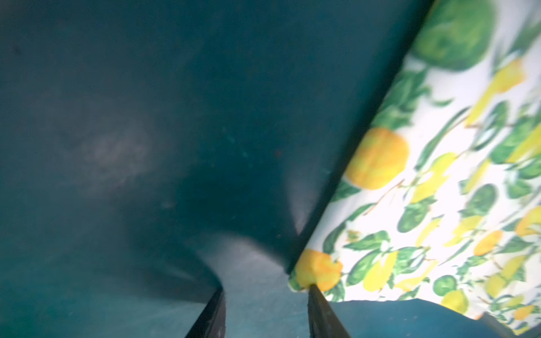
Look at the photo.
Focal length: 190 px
Given point (289, 145) and point (387, 255), return the one closer to the camera.
point (289, 145)
is point (311, 104) nearer to camera compared to point (248, 326)
Return a boolean.
true
What's the range from the camera to point (378, 168)? Give it in centimetres. Roughly is fine.
7 centimeters
the camera and point (168, 239) more than 13 centimeters apart? Return a boolean.
false
Give the 3D distance separating point (118, 218) and point (248, 326). Give it in centimetres. Roughly is fine.
9 centimeters
depth of point (118, 218)
Give it in centimetres. Roughly is fine.
6 centimeters
